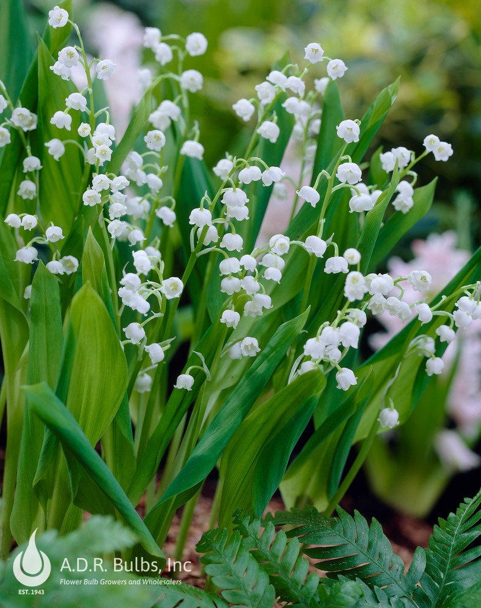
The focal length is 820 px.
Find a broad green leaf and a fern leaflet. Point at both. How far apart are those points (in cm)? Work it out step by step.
Broad green leaf: at (37, 374), depth: about 32.1 cm
Fern leaflet: at (358, 552), depth: about 31.8 cm
Offset across the image: about 14.2 cm
Depth offset = 32.1 - 31.8 = 0.3 cm
Distance = sqrt(offset across the image^2 + depth offset^2) = sqrt(14.2^2 + 0.3^2) = 14.2 cm
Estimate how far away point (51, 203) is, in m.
0.366
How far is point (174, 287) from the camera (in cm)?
30.0
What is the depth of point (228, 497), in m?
0.335
